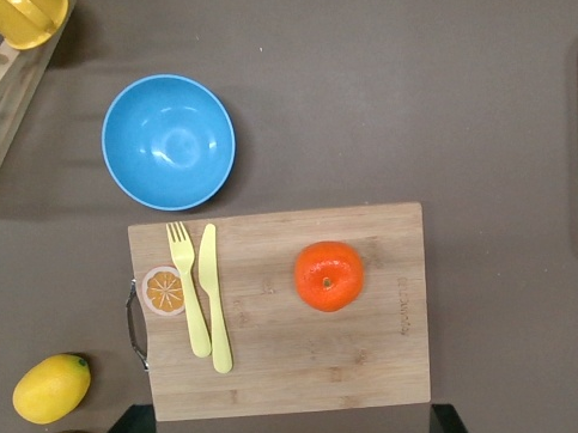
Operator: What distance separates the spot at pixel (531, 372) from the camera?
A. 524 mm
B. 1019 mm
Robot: A
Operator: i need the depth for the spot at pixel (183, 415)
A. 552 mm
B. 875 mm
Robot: A
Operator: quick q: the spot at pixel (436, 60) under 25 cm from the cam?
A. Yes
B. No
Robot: B
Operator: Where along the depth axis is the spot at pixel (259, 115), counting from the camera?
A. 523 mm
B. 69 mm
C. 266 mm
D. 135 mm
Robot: A
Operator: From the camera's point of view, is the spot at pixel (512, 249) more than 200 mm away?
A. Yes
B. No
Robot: A
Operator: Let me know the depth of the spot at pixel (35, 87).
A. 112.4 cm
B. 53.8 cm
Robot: B
